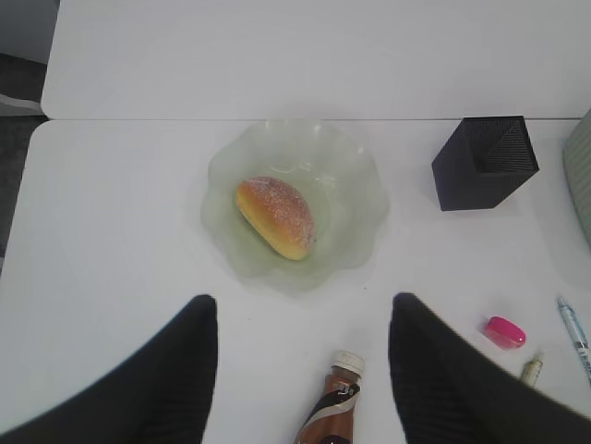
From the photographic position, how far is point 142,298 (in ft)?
1.74

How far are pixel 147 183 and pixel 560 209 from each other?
541mm

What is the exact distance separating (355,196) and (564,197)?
0.938 ft

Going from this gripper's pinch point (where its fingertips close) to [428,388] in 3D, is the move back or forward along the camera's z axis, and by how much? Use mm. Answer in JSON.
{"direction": "back", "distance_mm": 29}

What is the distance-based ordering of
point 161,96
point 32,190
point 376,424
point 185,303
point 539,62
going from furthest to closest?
1. point 539,62
2. point 161,96
3. point 32,190
4. point 185,303
5. point 376,424

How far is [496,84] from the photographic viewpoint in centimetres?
67.9

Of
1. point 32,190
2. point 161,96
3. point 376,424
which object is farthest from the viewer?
point 161,96

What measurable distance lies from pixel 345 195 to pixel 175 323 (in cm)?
48.9

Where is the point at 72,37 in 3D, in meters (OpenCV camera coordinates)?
(-0.329, -0.249, 0.674)

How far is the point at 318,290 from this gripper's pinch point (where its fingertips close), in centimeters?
42.9

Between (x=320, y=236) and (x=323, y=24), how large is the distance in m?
0.35

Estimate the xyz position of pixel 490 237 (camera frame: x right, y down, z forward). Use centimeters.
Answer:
(24.8, 3.8, 58.2)

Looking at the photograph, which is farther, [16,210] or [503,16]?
[503,16]

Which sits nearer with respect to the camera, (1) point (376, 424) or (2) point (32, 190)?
(1) point (376, 424)

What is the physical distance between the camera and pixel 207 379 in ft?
0.35

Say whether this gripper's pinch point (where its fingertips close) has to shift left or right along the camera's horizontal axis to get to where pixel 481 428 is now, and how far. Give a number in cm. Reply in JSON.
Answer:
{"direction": "right", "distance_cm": 2.5}

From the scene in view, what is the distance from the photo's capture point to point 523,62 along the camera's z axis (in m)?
0.70

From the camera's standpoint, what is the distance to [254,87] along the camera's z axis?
2.151 ft

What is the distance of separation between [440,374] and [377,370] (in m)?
0.46

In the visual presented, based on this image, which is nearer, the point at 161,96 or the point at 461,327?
the point at 461,327

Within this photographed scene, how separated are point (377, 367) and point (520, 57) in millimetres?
514

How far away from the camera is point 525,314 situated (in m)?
0.55

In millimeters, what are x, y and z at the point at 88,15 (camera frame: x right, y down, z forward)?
(-313, -289, 691)

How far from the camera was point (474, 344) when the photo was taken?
529mm

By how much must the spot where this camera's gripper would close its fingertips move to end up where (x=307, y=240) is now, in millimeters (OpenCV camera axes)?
(10, 6, 401)

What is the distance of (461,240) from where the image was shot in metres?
0.58

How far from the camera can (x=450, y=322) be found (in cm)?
53.7
